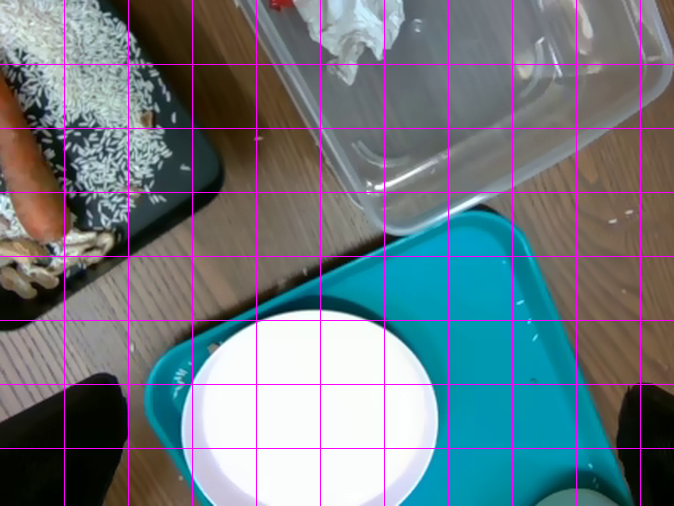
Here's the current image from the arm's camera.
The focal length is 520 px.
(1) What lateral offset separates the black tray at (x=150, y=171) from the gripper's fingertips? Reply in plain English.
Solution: Around 15.0 cm to the left.
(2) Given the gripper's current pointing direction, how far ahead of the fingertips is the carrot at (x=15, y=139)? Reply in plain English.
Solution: About 23.5 cm.
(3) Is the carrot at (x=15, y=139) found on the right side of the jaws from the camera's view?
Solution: nope
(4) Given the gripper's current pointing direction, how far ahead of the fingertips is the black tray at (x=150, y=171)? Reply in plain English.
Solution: Around 25.5 cm forward.
